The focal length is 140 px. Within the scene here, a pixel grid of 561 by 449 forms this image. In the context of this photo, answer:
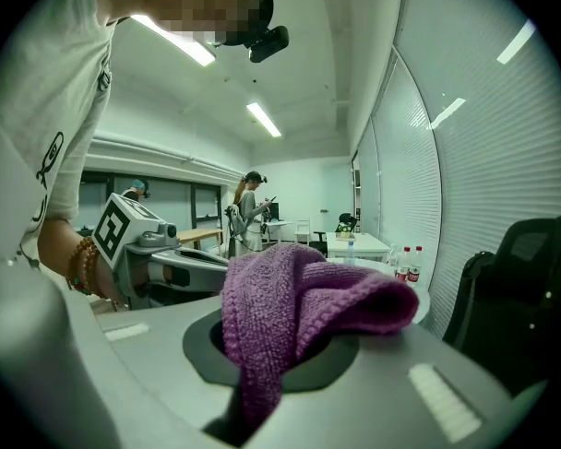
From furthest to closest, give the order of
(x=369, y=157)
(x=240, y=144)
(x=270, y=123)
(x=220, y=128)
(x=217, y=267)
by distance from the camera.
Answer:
(x=240, y=144) > (x=220, y=128) > (x=270, y=123) > (x=369, y=157) > (x=217, y=267)

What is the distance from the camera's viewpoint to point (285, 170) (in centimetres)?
408.5

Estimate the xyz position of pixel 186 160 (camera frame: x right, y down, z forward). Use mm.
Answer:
(-1730, -1169, 2127)

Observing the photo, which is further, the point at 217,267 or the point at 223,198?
the point at 223,198

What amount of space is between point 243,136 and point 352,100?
3152 mm

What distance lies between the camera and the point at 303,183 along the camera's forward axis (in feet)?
12.981

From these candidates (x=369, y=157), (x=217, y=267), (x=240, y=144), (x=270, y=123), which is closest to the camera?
(x=217, y=267)

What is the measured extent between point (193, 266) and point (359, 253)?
1.402 meters

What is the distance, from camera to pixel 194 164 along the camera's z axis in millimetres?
2403

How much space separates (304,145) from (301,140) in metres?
0.200

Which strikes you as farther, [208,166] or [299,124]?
[299,124]

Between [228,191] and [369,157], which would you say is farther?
[228,191]

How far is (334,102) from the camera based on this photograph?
2237 mm

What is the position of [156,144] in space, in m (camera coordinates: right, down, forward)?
(-1.858, -1.190, 1.457)

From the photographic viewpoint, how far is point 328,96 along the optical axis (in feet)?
7.290

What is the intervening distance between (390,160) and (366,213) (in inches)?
48.86

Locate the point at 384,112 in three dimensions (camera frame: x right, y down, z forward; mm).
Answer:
(1169, -1228, 1069)

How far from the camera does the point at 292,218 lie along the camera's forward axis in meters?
4.173

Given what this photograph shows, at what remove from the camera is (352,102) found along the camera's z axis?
6.844ft

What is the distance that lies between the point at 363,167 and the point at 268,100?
2460mm

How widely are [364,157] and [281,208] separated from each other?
8.757ft

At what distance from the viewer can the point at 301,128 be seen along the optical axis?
3595 mm

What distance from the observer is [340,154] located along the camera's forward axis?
3518 millimetres
